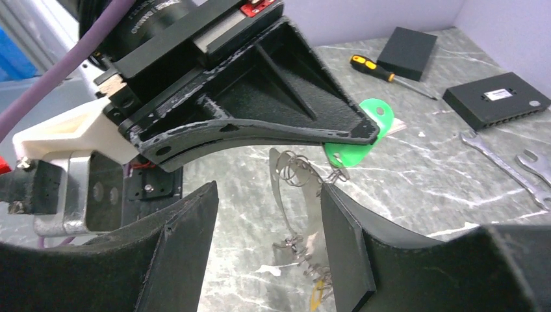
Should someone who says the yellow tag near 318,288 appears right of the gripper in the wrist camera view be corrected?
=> no
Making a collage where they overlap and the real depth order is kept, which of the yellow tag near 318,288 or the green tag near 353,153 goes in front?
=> the green tag
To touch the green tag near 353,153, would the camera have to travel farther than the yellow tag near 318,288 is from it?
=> no
